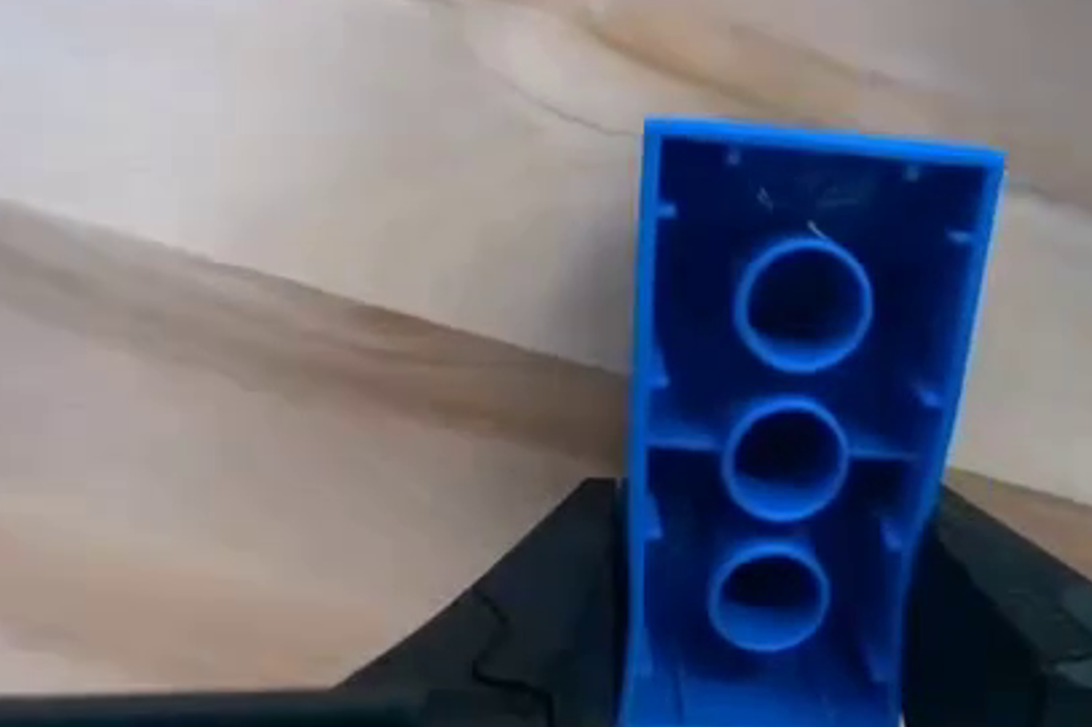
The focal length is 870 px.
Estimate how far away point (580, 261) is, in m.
0.10
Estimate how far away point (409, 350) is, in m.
0.11
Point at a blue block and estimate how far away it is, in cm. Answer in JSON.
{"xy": [814, 229], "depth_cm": 8.6}
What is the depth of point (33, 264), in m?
0.10
